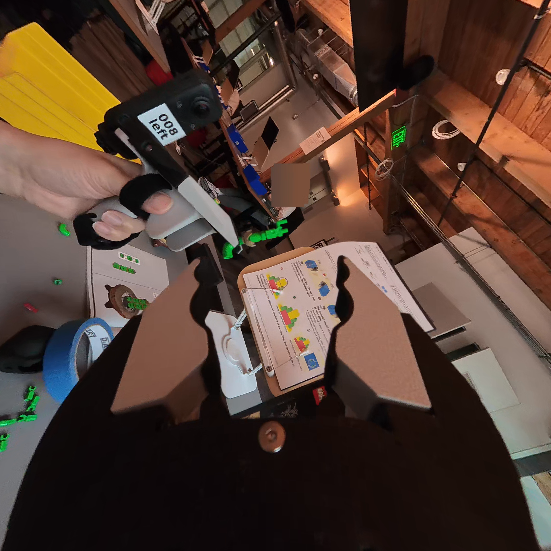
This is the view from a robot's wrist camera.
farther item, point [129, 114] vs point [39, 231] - point [39, 231]
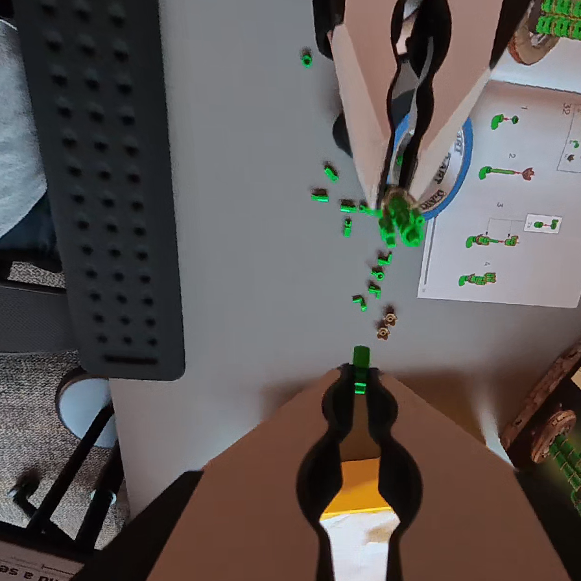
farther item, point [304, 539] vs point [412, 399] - point [412, 399]
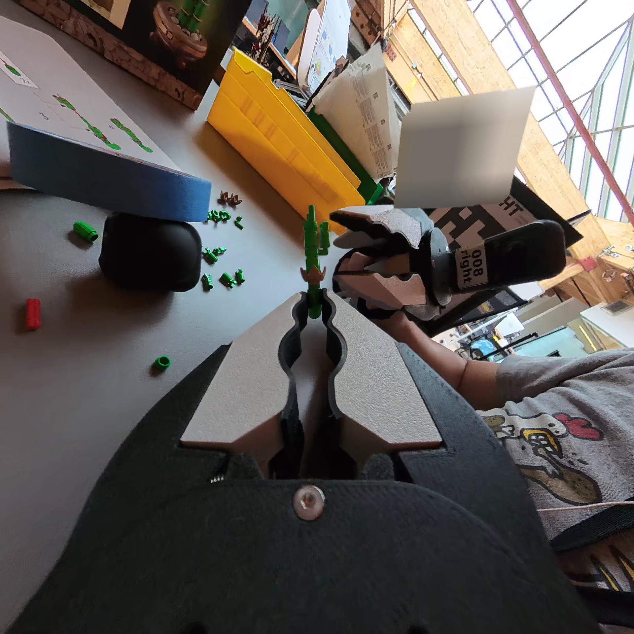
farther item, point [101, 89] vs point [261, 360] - point [101, 89]
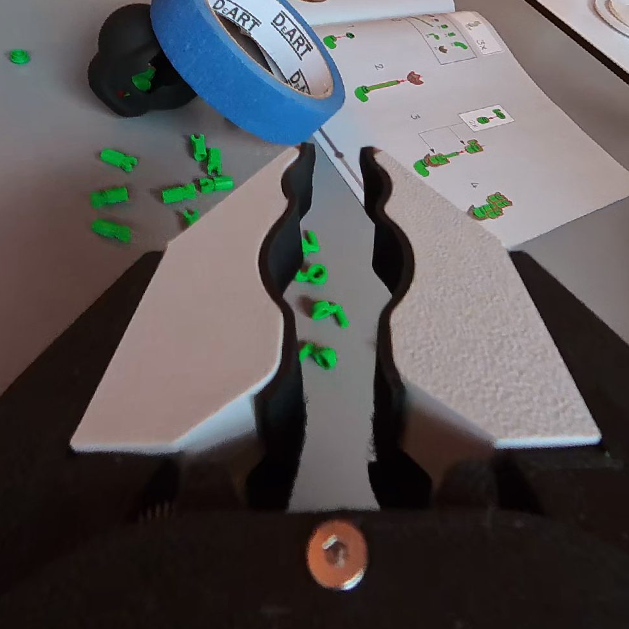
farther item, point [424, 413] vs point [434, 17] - point [434, 17]
